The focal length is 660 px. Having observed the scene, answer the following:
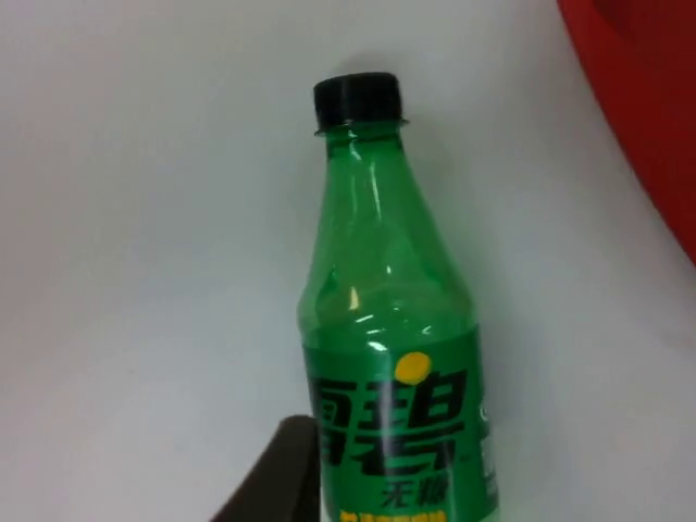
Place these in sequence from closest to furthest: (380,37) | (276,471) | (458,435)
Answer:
(276,471), (458,435), (380,37)

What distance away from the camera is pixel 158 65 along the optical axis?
0.247 metres

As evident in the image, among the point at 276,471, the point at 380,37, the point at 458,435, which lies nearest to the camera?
the point at 276,471

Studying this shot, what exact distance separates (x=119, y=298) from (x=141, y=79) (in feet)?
0.271

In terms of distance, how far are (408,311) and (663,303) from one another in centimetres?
11.5

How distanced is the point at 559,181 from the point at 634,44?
0.056 metres

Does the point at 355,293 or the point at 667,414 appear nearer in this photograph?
the point at 355,293

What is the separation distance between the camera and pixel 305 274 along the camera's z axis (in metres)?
0.256

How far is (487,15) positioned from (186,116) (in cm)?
11.8

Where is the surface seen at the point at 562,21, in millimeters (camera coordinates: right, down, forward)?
(80, -96, 248)

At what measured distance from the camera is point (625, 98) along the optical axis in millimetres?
240

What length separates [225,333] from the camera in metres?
0.258

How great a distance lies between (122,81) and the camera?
248 mm

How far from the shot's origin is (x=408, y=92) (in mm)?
250

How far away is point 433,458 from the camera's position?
8.12 inches

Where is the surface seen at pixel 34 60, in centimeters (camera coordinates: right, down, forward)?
(-11.5, -8.1, 24.6)

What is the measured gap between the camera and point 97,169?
0.251 m

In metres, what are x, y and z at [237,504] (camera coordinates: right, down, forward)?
(-0.014, 0.028, 0.084)

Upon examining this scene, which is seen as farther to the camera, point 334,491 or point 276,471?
point 334,491

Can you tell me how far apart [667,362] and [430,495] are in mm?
118

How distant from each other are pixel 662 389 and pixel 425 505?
4.60 inches

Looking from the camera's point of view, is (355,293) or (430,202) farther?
(430,202)

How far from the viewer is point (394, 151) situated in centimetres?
21.8
